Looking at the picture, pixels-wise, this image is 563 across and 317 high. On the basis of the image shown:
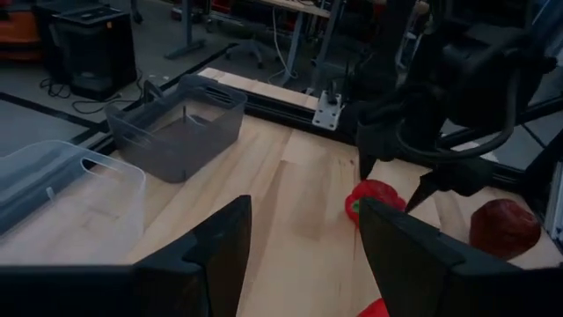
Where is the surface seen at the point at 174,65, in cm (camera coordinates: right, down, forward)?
(-103.3, -90.5, 268.8)

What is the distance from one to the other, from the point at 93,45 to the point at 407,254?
2.34 m

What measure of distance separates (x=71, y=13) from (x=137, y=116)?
78.54 inches

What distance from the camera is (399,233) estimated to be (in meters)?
0.08

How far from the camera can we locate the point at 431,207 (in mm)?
477

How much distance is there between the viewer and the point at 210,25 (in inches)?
143.14

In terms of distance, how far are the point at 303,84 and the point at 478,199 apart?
96.15 inches

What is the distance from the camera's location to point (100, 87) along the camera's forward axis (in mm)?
2035

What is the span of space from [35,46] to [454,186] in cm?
286.5

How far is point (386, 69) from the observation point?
1.601 feet

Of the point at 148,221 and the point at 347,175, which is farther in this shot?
the point at 347,175

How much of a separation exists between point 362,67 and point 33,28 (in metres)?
2.60

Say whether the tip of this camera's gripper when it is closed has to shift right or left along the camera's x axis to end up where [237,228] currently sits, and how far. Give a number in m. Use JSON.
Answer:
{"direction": "left", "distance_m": 0.023}

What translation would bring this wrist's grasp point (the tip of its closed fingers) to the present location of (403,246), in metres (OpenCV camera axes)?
(0.022, 0.004, -0.035)

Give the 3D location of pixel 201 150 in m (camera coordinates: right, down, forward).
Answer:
(-0.122, -0.016, 0.423)

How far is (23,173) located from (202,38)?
351.3 cm

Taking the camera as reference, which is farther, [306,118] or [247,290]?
[306,118]

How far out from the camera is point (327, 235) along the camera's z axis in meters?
0.39

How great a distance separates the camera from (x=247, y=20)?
3.16 m

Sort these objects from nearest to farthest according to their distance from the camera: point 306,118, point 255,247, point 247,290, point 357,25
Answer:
point 247,290 < point 255,247 < point 306,118 < point 357,25

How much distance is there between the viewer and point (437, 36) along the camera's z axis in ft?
0.88

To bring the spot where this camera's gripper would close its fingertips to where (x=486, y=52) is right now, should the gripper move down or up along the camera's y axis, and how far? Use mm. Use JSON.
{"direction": "up", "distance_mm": 101}

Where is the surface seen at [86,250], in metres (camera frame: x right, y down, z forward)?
(-0.215, 0.097, 0.308)

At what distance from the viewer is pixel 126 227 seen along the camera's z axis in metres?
0.33

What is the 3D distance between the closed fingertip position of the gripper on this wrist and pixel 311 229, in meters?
0.29

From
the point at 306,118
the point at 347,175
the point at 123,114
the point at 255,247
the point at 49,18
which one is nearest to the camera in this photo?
the point at 255,247
